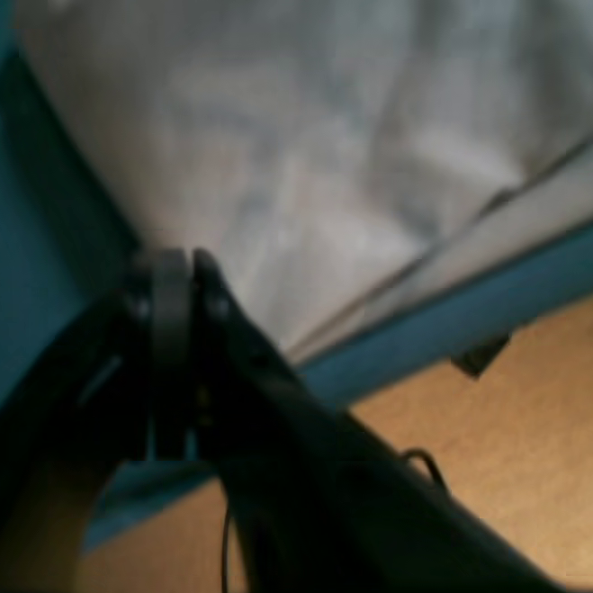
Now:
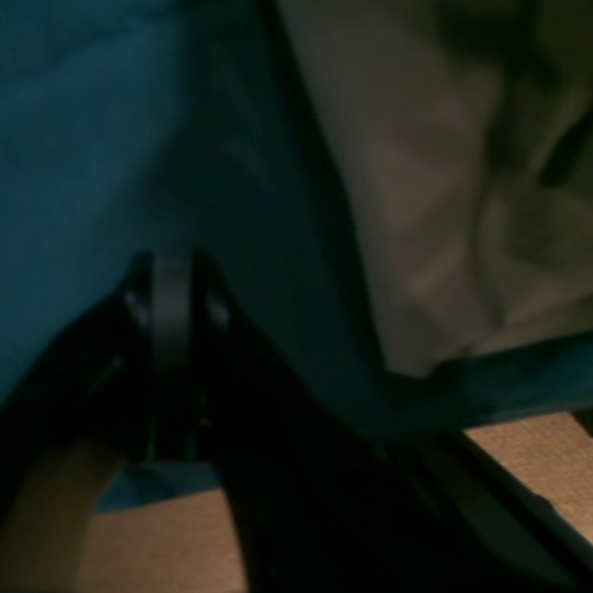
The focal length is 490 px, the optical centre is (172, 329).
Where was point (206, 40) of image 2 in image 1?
[0, 139]
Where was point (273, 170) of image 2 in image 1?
[85, 244]
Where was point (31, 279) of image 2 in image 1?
out of view
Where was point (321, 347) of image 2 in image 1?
hidden
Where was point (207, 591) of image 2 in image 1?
out of view
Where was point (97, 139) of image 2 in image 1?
out of view
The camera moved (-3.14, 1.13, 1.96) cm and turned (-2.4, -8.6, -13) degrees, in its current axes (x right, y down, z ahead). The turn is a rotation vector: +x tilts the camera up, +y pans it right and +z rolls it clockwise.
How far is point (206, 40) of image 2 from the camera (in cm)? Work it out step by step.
In image 1: (0, 139)
Lens distortion: small
With the camera's turn undone = (0, 139) rotated by (2.4, 8.6, 13) degrees = (124, 97)
Parallax in x = 124 - 206 = -82 px
Pixels from centre = 124 - 172 = -48 px
Depth = (focal length * move right - pixels from centre * move ahead) / parallax = (490 * (-3.14) - (-48) * 1.96) / (-82) = (-1538.6 - (-94.08)) / (-82) = -1444.52 / (-82) = 17.6 cm
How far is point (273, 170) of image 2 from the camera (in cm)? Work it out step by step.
In image 1: (85, 244)
Lens distortion: small
With the camera's turn undone = (85, 244) rotated by (2.4, 8.6, 13) degrees = (182, 215)
Parallax in x = 182 - 273 = -91 px
Pixels from centre = 182 - 172 = 10 px
Depth = (focal length * move right - pixels from centre * move ahead) / parallax = (490 * (-3.14) - 10 * 1.96) / (-91) = (-1538.6 - 19.6) / (-91) = -1558.2 / (-91) = 17.1 cm
